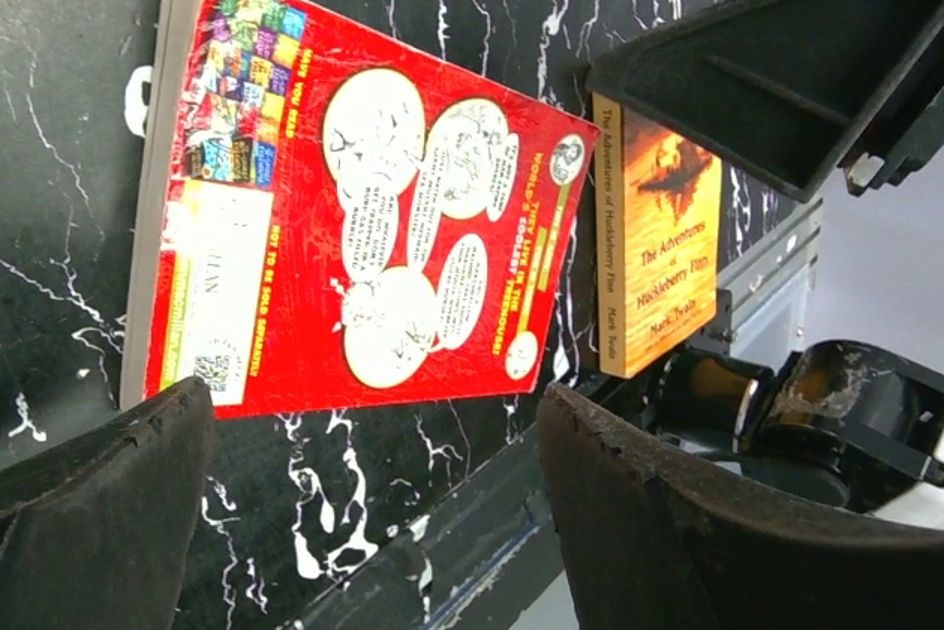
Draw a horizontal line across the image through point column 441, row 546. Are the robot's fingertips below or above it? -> above
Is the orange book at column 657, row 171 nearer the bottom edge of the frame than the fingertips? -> no
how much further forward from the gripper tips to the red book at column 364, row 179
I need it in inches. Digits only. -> 3.7
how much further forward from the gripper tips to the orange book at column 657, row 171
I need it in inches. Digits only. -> 8.0
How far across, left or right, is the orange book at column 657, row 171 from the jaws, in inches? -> right 6.0
